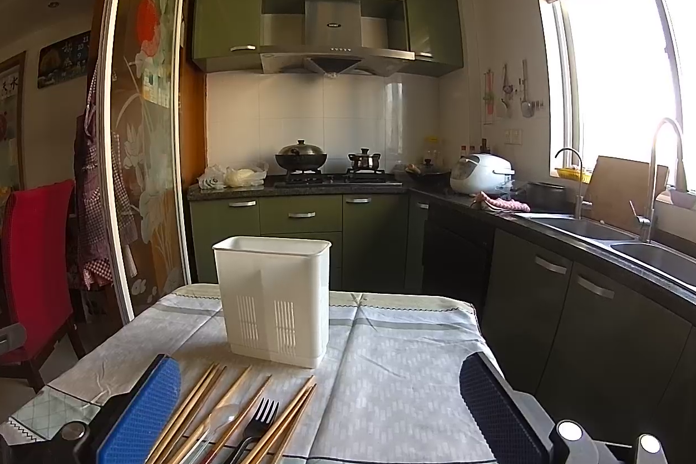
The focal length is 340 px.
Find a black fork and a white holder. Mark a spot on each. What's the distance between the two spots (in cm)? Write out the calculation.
Black fork: at (243, 446), depth ≈ 29.9 cm
White holder: at (274, 300), depth ≈ 41.5 cm
Offset in the image plane ≈ 13.7 cm
Depth offset = 41.5 - 29.9 = 11.6 cm
Distance = √(offset in the image plane² + depth offset²) = √(13.7² + 11.6²) = 18.0 cm
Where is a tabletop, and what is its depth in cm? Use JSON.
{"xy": [402, 399], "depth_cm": 37.0}
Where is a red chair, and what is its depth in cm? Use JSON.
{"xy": [40, 275], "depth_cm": 94.2}
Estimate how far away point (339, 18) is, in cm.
178.1
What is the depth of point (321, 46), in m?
1.702
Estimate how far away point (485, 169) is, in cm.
147.8
